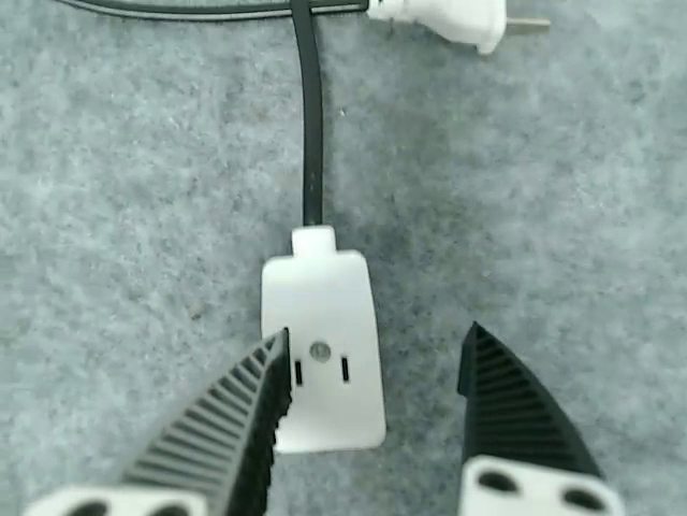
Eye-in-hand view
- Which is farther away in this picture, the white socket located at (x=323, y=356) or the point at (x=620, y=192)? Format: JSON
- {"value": "point at (x=620, y=192)"}
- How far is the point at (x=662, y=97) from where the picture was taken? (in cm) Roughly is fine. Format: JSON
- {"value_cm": 16}
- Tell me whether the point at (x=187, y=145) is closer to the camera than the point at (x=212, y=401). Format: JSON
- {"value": false}
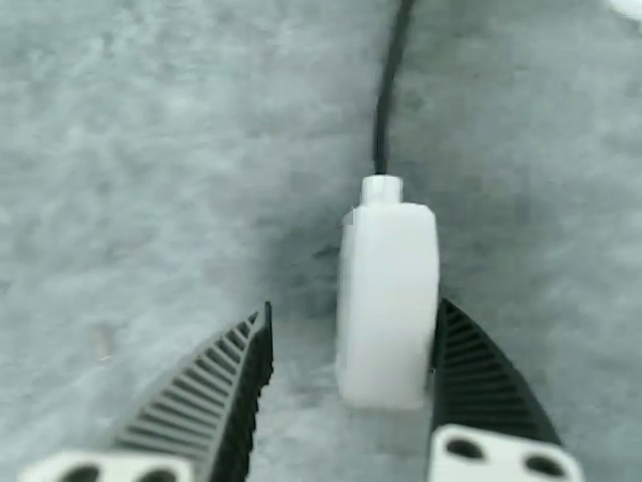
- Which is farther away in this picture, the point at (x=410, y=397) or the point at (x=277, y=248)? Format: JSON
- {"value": "point at (x=277, y=248)"}
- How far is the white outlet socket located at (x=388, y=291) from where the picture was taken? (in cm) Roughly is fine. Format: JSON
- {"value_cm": 11}
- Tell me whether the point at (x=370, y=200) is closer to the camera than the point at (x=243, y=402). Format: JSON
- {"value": false}
